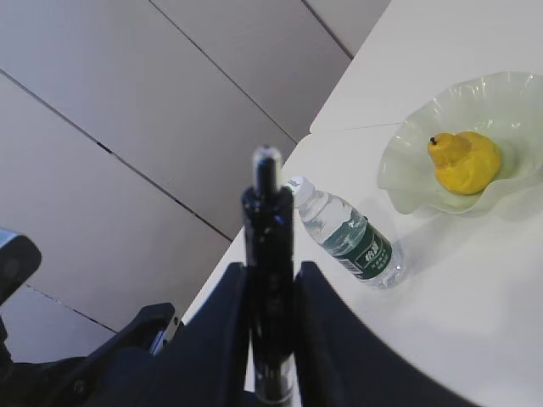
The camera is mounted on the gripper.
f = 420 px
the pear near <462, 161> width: 7.2 cm.
